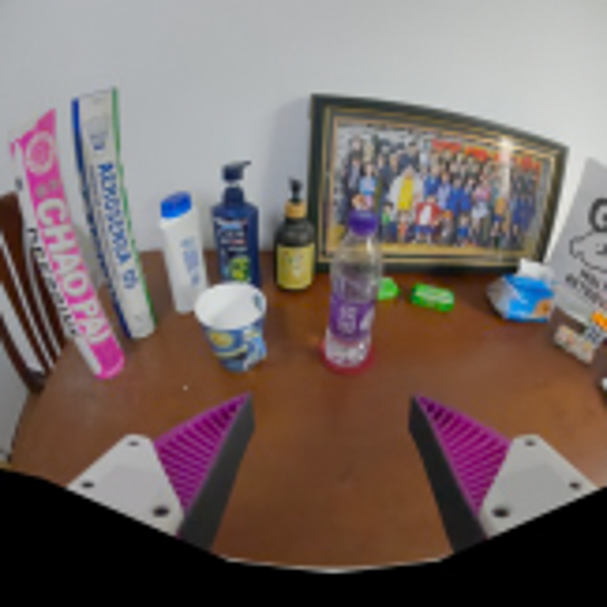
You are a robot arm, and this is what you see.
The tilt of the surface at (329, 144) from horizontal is 81°.
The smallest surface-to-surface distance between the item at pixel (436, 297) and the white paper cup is 28.6 cm.
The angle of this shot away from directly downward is 50°.
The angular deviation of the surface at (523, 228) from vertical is 11°.
